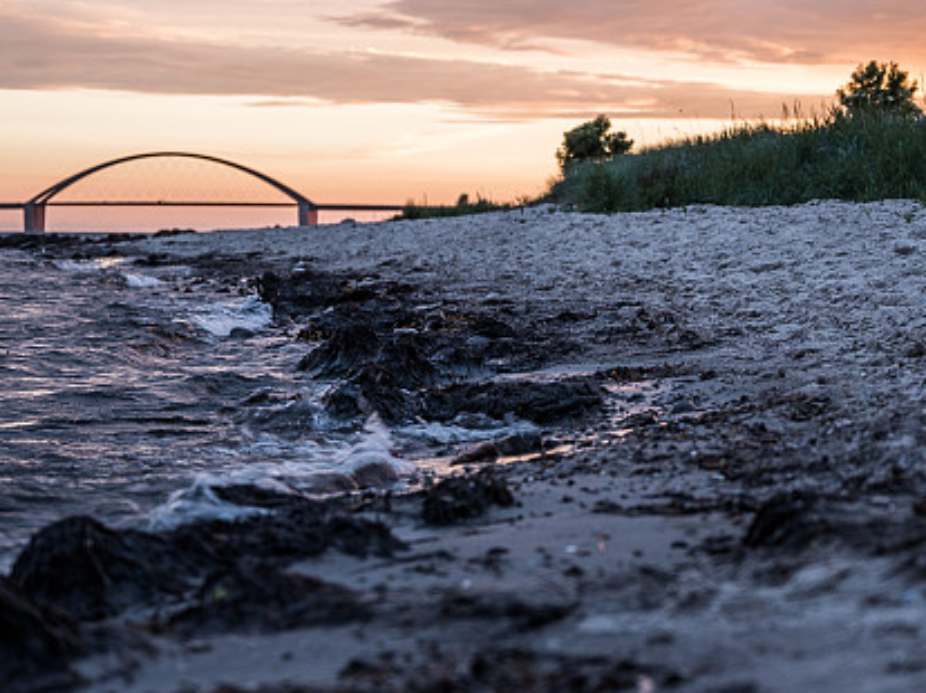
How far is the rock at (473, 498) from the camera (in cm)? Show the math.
Opposite edges: (420, 517), (510, 490)
True size ≈ 37.3 cm
Size in pixels = √((510 − 420)² + (517 − 490)²) = 94 px
Focal length ≈ 1210 px
Distance from the camera = focal length × true size / size in pixels = 1210 × 37.3 / 94 = 480.1 cm
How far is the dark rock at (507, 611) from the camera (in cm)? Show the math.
Opposite edges: (440, 600), (564, 618)
True size ≈ 36.4 cm
Size in pixels = √((564 − 440)² + (618 − 600)²) = 125 px
Distance from the camera = focal length × true size / size in pixels = 1210 × 36.4 / 125 = 352.4 cm
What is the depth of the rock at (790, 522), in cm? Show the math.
Opposite edges: (741, 541), (829, 526)
True size ≈ 28.3 cm
Size in pixels = √((829 − 741)² + (541 − 526)²) = 89 px
Distance from the camera = focal length × true size / size in pixels = 1210 × 28.3 / 89 = 384.8 cm
